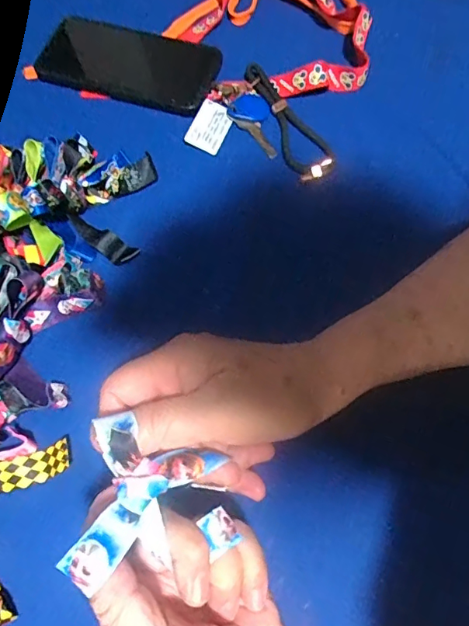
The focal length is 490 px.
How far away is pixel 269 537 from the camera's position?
30.5 cm

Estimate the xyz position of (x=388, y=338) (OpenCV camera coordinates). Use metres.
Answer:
(0.087, 0.014, 0.273)

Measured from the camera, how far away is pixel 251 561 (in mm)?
251

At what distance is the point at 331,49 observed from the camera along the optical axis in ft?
1.622

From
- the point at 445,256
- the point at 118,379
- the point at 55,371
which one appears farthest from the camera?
the point at 55,371

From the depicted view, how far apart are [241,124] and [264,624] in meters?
0.373

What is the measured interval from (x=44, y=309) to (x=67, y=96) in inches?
8.61

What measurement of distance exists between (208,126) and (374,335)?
254mm

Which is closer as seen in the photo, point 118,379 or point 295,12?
point 118,379

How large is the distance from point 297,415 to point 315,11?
413 millimetres

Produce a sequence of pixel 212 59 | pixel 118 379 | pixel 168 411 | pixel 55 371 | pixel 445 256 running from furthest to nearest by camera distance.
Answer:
pixel 212 59 → pixel 55 371 → pixel 445 256 → pixel 118 379 → pixel 168 411

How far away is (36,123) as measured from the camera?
44.8cm

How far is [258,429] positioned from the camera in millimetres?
243

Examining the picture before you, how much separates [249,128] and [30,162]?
18.5cm

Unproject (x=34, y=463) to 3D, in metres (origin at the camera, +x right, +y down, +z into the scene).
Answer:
(-0.133, 0.100, 0.323)

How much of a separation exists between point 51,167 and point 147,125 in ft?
0.313

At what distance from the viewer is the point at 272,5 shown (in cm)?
50.3

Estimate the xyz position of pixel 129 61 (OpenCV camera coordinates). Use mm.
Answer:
(-99, -235, 455)

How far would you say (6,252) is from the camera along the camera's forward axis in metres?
0.373

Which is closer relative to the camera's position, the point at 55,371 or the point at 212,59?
the point at 55,371

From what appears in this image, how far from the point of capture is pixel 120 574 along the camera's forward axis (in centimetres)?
21.2

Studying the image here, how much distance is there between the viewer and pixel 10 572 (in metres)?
0.300

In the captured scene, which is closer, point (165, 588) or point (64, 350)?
point (165, 588)
